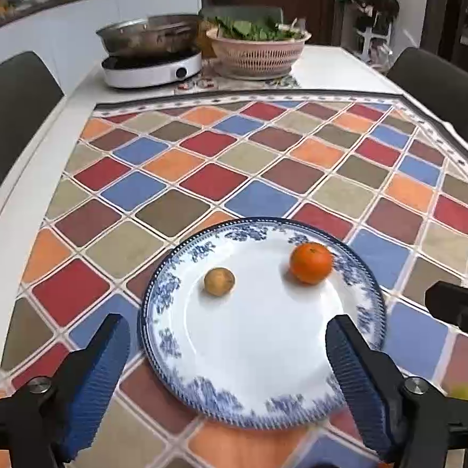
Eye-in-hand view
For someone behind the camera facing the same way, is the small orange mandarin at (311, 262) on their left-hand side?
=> No.
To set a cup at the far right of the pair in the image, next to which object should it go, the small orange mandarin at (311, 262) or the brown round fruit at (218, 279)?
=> The small orange mandarin.
